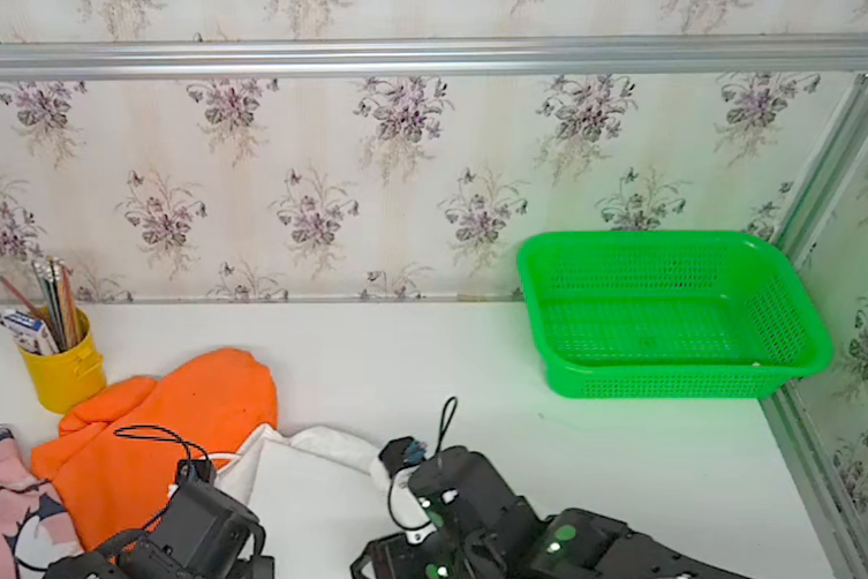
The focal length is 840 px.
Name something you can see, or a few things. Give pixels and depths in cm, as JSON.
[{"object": "green plastic basket", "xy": [617, 316], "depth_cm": 122.7}]
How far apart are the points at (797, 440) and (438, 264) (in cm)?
53.4
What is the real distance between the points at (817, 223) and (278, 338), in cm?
76.1
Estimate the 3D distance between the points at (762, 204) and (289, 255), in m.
0.66
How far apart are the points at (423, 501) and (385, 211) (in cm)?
60.8
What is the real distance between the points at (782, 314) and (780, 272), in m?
0.07
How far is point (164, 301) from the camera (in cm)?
125.2
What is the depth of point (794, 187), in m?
1.14
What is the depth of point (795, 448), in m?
1.10
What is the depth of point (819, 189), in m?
1.10
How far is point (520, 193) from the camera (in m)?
1.15
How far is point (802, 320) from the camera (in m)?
1.11
